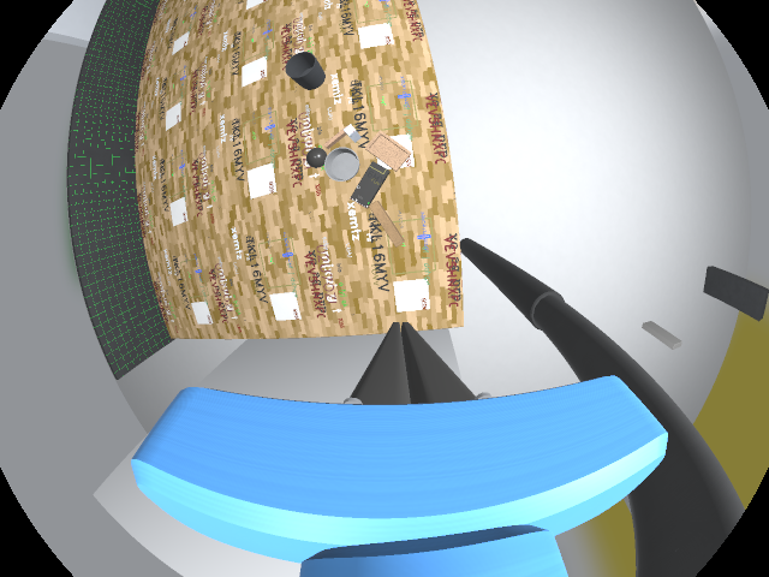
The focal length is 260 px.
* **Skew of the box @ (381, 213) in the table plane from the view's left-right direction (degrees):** 57 deg
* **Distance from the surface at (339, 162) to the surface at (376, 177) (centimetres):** 8cm
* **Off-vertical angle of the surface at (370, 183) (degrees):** 89 deg
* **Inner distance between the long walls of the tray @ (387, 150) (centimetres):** 3cm
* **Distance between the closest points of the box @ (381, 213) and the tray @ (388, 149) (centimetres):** 6cm
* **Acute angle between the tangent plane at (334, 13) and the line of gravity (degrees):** 90 deg
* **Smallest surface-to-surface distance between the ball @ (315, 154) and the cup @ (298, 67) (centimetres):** 14cm
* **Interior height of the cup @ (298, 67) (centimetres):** 6cm
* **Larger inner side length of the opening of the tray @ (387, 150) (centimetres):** 6cm
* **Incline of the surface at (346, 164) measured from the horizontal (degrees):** 0 deg
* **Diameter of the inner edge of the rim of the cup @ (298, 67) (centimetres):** 6cm
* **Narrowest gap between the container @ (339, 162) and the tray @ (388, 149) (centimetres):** 2cm
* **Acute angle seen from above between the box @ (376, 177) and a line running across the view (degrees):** 58 deg
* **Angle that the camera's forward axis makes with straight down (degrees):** 18 deg
